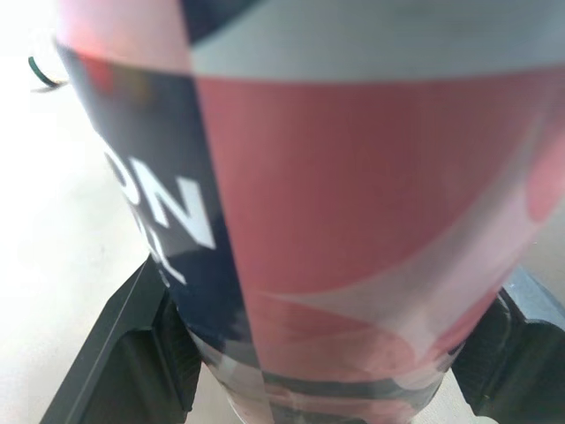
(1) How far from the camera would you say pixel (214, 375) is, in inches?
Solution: ~2.8 inches
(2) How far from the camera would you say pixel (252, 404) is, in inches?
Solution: ~2.6 inches
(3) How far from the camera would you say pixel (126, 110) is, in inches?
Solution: ~1.7 inches
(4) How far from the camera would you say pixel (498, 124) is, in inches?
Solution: ~1.6 inches
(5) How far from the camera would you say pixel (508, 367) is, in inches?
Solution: ~2.4 inches
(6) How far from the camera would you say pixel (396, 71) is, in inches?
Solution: ~1.4 inches
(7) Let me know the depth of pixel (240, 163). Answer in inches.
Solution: ~1.6 inches
